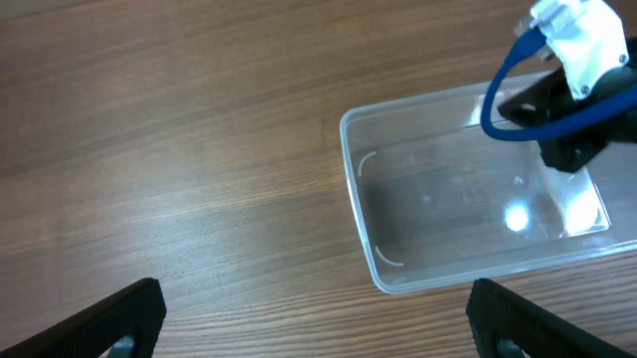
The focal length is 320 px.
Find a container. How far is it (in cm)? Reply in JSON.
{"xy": [470, 214], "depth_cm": 39.6}
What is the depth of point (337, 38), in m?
0.470
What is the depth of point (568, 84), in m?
0.248
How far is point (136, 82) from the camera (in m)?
0.473
